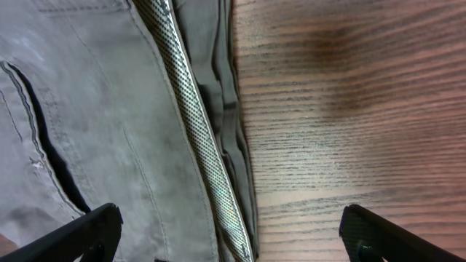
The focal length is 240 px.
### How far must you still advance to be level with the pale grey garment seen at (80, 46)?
2.3 in

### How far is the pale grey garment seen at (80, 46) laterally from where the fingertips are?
Left by 3.2 in

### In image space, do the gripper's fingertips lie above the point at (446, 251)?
Yes

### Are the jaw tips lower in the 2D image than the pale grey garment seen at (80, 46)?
Yes

